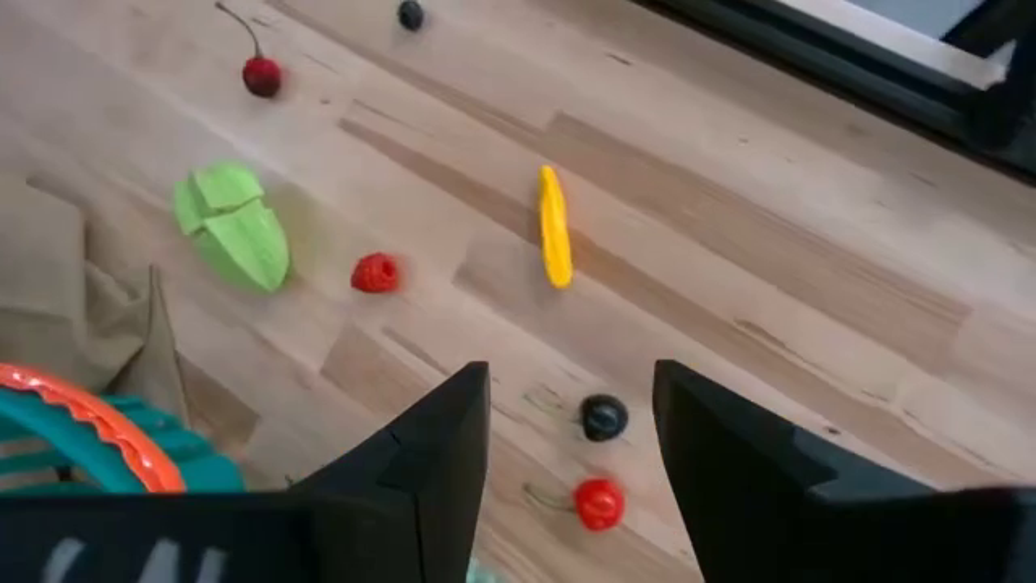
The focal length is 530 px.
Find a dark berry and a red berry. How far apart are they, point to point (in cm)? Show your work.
Dark berry: at (602, 420), depth: about 26.1 cm
Red berry: at (374, 274), depth: about 29.1 cm
Offset in the image plane: about 14.3 cm
Depth offset = 29.1 - 26.1 = 3.0 cm
Distance = sqrt(offset in the image plane^2 + depth offset^2) = sqrt(14.3^2 + 3.0^2) = 14.6 cm
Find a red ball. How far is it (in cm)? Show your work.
Position in the image: (598, 502)
Opposite edges: (598, 476), (598, 531)
Apparent span = 531 - 476 = 55 px
True span: about 2.7 cm
Distance = focal length * true span / apparent span = 530 * 2.7 / 55 = 26.0 cm
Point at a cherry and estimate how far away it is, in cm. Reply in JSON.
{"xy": [261, 73], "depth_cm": 31.4}
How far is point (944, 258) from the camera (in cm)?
24.8
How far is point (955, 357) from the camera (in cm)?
24.6
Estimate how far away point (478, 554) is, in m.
0.291
